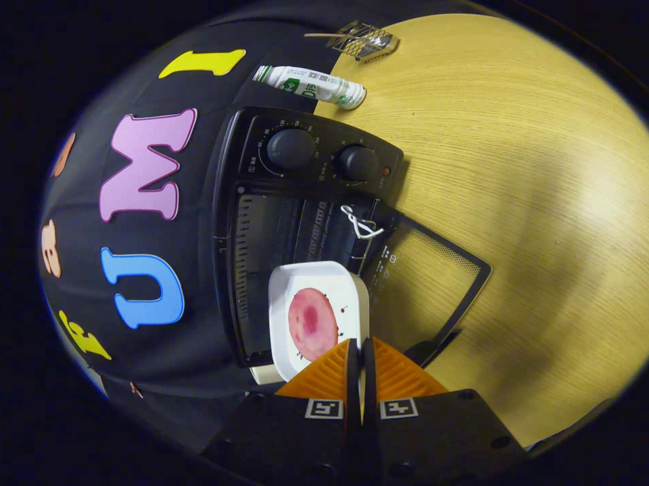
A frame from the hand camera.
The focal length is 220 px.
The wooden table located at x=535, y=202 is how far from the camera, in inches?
4.6
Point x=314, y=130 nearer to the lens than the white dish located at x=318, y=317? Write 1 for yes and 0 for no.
1
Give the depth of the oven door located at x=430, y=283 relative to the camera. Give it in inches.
8.0
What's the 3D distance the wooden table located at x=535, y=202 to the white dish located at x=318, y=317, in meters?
0.224
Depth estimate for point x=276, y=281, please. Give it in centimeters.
24.2
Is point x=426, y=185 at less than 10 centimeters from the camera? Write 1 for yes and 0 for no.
0
